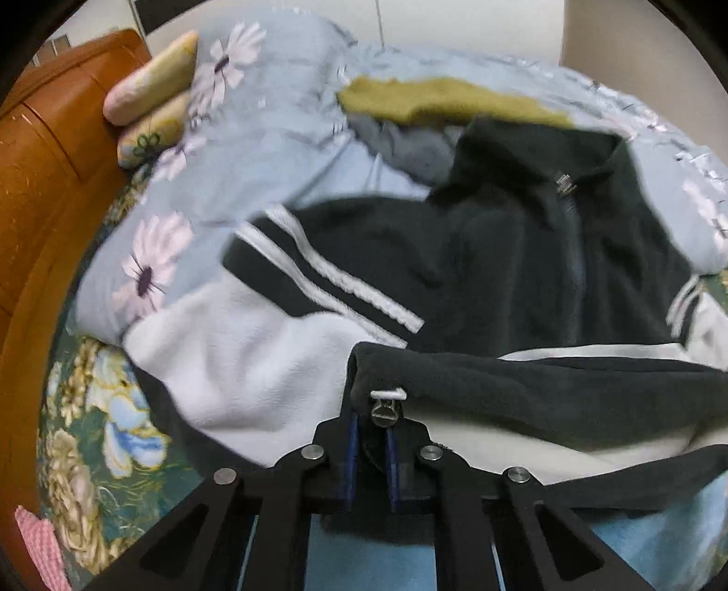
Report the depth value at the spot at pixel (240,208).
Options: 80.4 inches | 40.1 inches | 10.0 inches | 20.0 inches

10.0 inches

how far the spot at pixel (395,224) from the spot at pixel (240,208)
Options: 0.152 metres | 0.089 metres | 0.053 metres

0.152 metres

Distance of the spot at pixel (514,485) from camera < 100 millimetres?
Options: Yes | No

Yes

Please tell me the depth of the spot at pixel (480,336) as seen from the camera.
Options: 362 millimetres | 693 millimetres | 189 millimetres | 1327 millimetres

189 millimetres

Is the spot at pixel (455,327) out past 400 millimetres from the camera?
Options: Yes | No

No

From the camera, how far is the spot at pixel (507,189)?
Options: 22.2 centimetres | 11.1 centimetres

22.2 centimetres

